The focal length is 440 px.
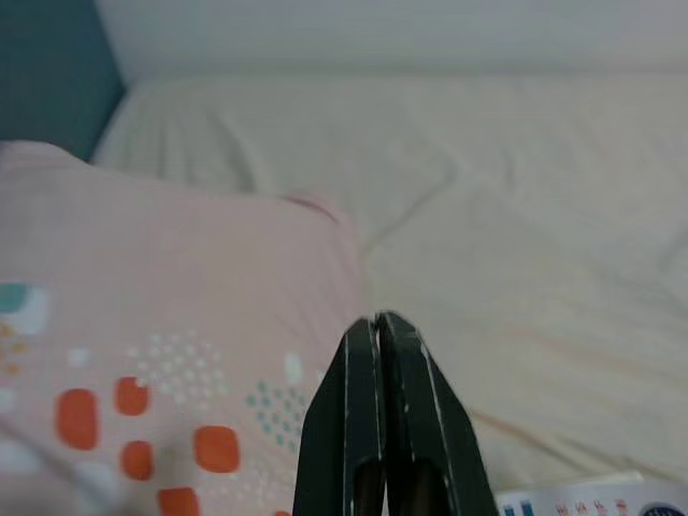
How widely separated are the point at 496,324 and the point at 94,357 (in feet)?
1.351

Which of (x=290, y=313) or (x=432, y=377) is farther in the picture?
(x=290, y=313)

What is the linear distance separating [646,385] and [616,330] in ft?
0.222

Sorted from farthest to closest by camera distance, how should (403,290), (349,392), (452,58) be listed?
1. (452,58)
2. (403,290)
3. (349,392)

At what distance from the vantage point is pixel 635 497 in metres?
0.361

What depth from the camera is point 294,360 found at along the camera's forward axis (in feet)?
1.205

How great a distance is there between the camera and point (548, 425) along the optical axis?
0.443 metres

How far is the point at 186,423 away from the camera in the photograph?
29.1 centimetres

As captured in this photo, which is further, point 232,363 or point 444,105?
point 444,105

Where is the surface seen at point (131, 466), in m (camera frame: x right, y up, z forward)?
(-0.133, -0.127, 0.261)

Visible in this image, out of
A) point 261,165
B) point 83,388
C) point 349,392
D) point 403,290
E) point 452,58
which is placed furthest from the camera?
point 452,58

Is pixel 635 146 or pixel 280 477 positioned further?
pixel 635 146

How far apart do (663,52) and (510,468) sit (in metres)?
0.932

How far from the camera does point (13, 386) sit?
0.261m

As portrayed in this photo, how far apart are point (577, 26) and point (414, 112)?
0.381 meters

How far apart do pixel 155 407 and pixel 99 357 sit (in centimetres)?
5.2

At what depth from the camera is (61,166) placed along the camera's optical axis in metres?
0.418

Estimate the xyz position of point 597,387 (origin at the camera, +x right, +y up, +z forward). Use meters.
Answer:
(0.269, -0.144, 0.473)

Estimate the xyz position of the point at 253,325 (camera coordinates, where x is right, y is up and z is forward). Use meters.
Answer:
(-0.081, -0.058, 0.365)

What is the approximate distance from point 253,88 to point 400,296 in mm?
522

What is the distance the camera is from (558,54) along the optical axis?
881 millimetres

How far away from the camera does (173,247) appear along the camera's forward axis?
382 mm

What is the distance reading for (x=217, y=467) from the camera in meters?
0.285
